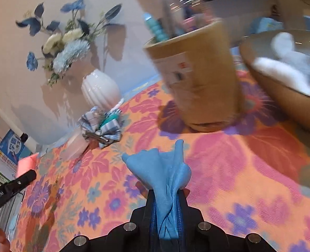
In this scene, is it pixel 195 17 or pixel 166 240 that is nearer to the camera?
pixel 166 240

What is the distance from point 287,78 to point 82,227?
29.0cm

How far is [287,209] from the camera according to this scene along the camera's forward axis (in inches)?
3.23

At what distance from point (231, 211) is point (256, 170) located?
45mm

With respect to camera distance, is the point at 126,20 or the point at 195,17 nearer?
the point at 195,17

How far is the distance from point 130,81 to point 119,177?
354 millimetres

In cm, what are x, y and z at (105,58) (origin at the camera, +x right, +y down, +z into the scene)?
(-15.0, -21.1, 45.2)

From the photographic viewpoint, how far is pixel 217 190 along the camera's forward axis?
131 millimetres

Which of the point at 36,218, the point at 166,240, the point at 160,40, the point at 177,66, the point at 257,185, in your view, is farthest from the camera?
the point at 36,218

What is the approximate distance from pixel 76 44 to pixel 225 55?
1.075 feet

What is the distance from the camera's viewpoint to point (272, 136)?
0.454 feet

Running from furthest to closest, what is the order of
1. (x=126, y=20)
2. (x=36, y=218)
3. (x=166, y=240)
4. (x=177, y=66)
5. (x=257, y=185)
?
(x=126, y=20), (x=36, y=218), (x=177, y=66), (x=257, y=185), (x=166, y=240)

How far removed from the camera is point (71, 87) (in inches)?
19.33

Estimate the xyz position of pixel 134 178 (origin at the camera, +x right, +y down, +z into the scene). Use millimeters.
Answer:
(-28, 67, 201)

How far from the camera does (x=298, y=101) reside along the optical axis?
9.0 centimetres

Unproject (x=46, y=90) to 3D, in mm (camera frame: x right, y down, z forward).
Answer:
(-387, -145, 481)

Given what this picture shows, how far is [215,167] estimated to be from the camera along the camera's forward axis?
0.498 ft

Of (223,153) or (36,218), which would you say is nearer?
(223,153)

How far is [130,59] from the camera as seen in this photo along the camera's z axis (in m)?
0.461

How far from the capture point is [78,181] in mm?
271

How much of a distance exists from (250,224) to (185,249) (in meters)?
0.074

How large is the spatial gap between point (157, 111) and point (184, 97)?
0.122 m

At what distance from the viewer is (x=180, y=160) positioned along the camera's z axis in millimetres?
154
